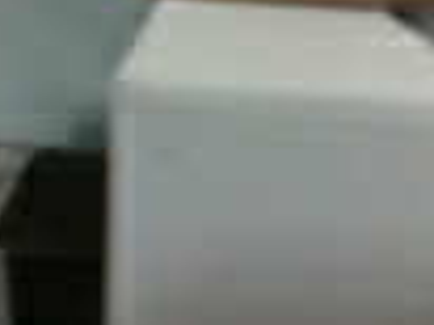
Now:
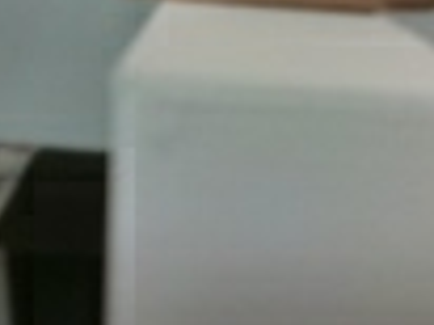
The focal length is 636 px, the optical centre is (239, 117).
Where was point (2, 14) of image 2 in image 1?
out of view
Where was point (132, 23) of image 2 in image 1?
out of view
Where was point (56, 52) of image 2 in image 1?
out of view
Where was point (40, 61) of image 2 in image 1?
out of view
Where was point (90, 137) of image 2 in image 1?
out of view
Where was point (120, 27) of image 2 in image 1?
out of view
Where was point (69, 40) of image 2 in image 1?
out of view
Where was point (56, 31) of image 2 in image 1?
out of view
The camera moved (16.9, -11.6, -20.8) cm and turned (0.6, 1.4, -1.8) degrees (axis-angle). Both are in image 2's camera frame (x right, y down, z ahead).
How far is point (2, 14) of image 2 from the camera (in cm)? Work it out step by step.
Same point in image 1: out of view, so can't triangulate
Estimated depth ≈ 24.7 cm
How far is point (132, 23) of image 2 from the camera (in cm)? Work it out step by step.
Same point in image 1: out of view, so can't triangulate
Estimated depth ≈ 25.2 cm
